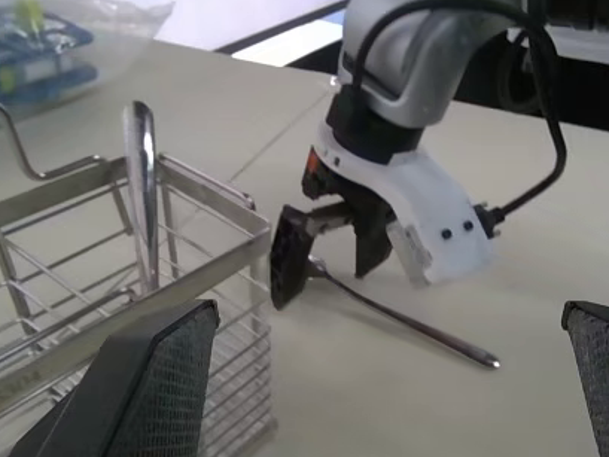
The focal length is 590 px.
Tell me how far into the scene pixel (148, 274) sits, measured from the camera.
A. 25.7 centimetres
B. 16.9 centimetres
C. 39.1 centimetres
D. 59.5 centimetres
=> A. 25.7 centimetres
Which of pixel (401, 195) and pixel (198, 372) is at the greater distance from the camera?
A. pixel (198, 372)
B. pixel (401, 195)
=> B. pixel (401, 195)
Pixel (362, 265) nearer to the lens than pixel (137, 372)?
A. Yes
B. No
=> B. No
Pixel (17, 209) is how far from the camera?
A. 10.9 centimetres
B. 51.8 centimetres
C. 23.8 centimetres
D. 112.9 centimetres
=> C. 23.8 centimetres
Let me check the distance from pixel (17, 209) to pixel (148, 274).
A. 2.9 centimetres
B. 5.6 centimetres
C. 1.5 centimetres
D. 10.8 centimetres
=> B. 5.6 centimetres
distance from camera to pixel (151, 252)?
A. 25.5 centimetres
B. 6.7 centimetres
C. 13.1 centimetres
D. 49.7 centimetres
=> A. 25.5 centimetres
